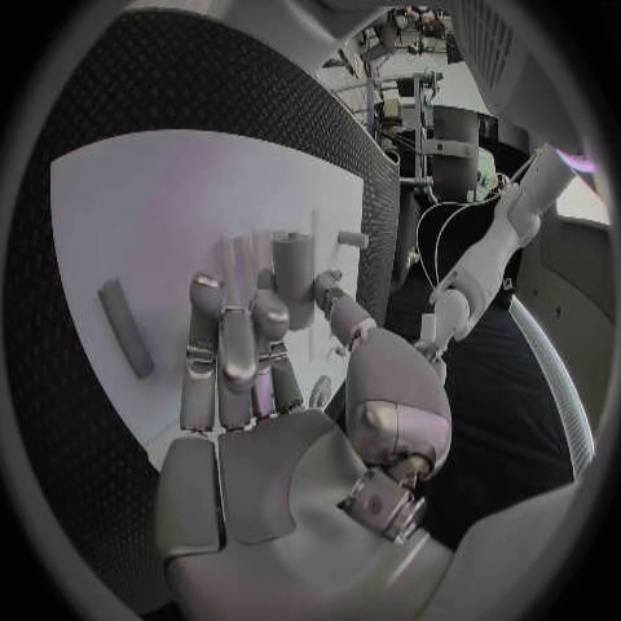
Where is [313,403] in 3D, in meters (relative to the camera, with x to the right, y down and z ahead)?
(0.014, 0.133, 0.292)

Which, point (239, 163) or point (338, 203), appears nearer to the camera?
point (239, 163)

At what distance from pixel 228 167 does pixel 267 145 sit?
0.043m

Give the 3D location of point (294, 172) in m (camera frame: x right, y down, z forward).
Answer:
(-0.012, -0.112, 0.156)

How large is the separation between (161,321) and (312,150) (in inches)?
8.04

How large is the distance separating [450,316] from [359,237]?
25.0 cm

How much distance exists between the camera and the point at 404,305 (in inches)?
73.13

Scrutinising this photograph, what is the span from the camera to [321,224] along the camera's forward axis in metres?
0.206

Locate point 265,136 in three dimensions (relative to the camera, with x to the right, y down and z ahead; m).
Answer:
(-0.036, -0.124, 0.124)

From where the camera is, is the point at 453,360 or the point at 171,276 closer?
the point at 171,276

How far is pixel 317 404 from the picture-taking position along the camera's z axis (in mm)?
303

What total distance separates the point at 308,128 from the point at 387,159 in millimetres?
366

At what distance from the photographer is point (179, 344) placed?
10.7 centimetres

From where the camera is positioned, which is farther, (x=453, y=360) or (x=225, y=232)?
(x=453, y=360)

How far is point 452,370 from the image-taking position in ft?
3.473

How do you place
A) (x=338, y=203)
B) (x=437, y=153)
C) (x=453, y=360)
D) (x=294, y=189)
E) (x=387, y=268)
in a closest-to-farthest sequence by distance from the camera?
(x=294, y=189) → (x=338, y=203) → (x=387, y=268) → (x=437, y=153) → (x=453, y=360)

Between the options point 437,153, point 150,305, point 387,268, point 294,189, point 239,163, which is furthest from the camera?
point 437,153

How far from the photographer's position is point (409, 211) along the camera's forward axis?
1.108 metres

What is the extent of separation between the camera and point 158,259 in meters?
0.086

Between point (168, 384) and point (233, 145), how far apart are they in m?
0.156

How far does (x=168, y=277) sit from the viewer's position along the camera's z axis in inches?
3.68

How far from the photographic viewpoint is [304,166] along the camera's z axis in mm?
165

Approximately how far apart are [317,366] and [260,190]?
23.0 centimetres
